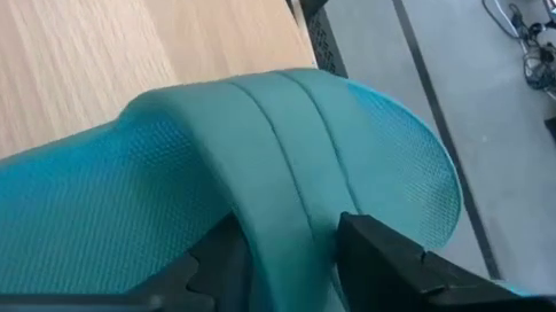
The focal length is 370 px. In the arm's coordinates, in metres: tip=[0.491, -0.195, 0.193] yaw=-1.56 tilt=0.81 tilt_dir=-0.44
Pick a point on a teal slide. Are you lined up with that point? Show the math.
Teal slide: pixel (286, 147)
Where the gripper would land if lowered vertically: (295, 215)
Gap right in the image ≈ -0.011 m
Gap up in the image ≈ 0.014 m
Image right, in the arm's axes = (cos(yaw), sin(yaw)) = (cos(-1.56), sin(-1.56)) = (0.011, -1.000)
Image up, in the arm's axes = (-sin(yaw), cos(yaw)) = (1.000, 0.011)
Move = gap right * image right + gap up * image up = -0.011 * (0.011, -1.000) + 0.014 * (1.000, 0.011) = (0.014, 0.011) m
Goal = tip + move = (0.491, -0.195) + (0.014, 0.011) = (0.505, -0.184) m
Distance to move = sqrt(0.014^2 + 0.011^2) = 0.018 m
Lined up (within 0.02 m)? 0.018 < 0.02, so yes
